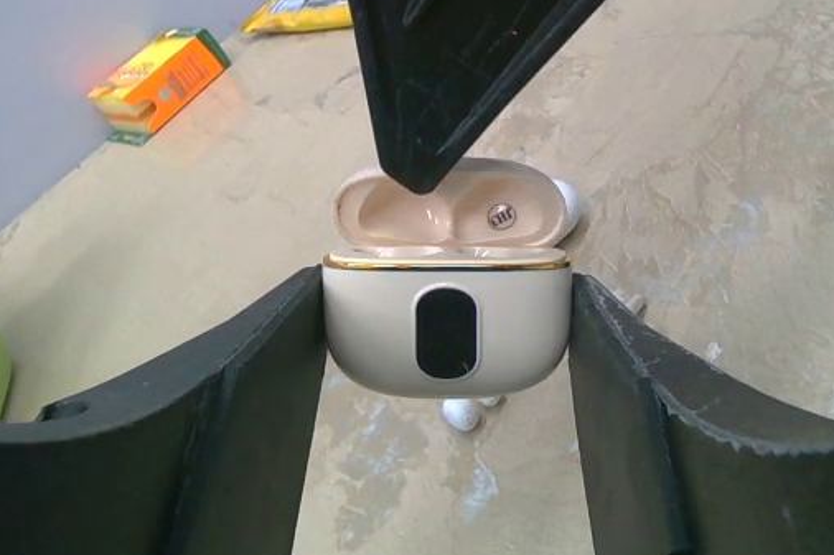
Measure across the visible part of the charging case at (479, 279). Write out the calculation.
Physical size ≈ 5.1 cm
Edge pixels: (323, 279), (571, 279)
Size in pixels = 571 - 323 = 248 px
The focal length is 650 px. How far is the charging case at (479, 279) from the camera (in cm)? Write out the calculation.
Depth = focal length · physical size / size in pixels = 650 · 5.1 / 248 = 13.4 cm
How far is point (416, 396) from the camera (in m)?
0.13
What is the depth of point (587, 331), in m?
0.12
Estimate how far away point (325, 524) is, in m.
0.28
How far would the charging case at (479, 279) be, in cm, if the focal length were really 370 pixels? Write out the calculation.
Depth = focal length · physical size / size in pixels = 370 · 5.1 / 248 = 7.6 cm
